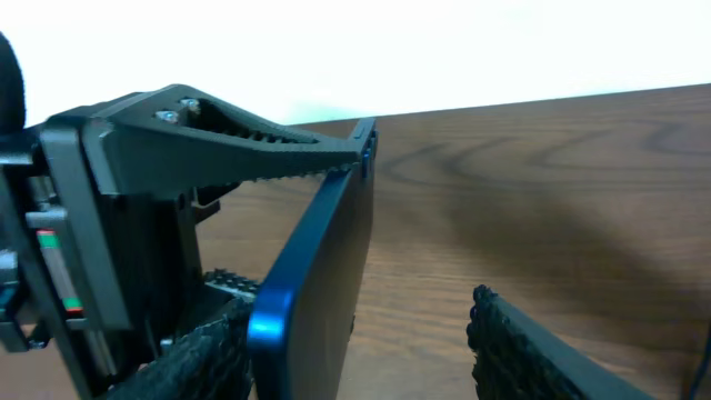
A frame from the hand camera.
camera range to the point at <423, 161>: 513mm
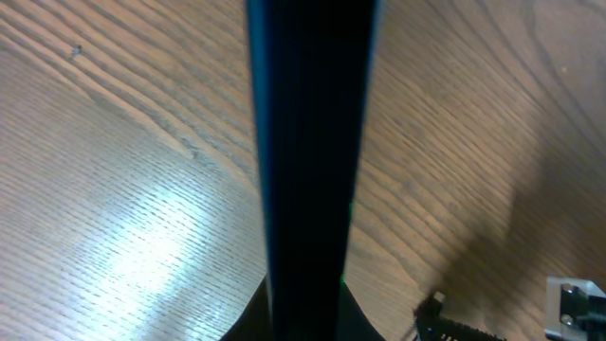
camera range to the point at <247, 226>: 242mm
